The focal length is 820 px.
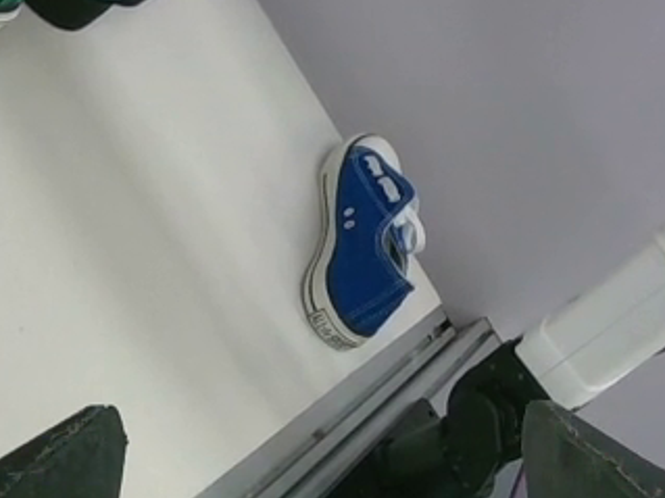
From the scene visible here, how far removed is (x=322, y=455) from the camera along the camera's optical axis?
54.3 centimetres

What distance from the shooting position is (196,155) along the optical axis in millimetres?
607

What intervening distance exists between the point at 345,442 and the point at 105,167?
0.250m

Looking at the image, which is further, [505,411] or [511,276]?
[511,276]

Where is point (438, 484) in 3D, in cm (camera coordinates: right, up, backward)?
(7.0, -15.5, -52.5)

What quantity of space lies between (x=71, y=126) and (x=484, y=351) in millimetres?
469

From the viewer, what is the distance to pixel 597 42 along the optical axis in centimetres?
74.0

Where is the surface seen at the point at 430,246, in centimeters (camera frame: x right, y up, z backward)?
(10.1, 0.1, -84.9)

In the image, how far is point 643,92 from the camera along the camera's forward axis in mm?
735

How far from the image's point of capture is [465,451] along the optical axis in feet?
1.659

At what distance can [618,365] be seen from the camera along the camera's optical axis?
472mm

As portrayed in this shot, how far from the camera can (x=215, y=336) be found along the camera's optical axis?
52.1 centimetres

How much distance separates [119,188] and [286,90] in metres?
0.289

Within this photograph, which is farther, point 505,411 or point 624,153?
point 624,153

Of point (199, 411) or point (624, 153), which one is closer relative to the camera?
point (199, 411)

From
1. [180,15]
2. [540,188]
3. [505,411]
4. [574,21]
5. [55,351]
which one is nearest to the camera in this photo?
[55,351]

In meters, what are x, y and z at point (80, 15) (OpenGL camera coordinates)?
(-0.169, 0.156, -0.556)

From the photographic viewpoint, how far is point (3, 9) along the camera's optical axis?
1.449 feet

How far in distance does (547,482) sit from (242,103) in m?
0.602

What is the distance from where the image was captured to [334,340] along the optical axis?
2.010ft

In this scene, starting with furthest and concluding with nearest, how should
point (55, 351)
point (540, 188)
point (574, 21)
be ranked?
point (540, 188)
point (574, 21)
point (55, 351)

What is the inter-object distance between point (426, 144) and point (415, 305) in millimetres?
165

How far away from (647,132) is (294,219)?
32.9 cm
